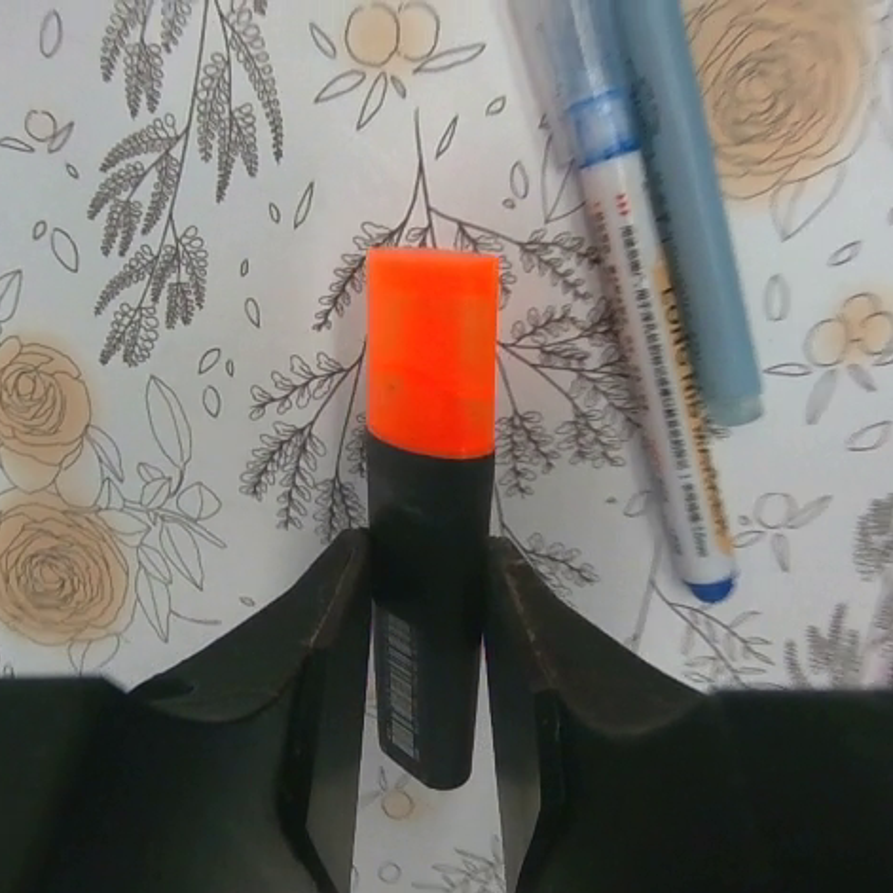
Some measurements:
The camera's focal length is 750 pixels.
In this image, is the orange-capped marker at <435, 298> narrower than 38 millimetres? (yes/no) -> yes
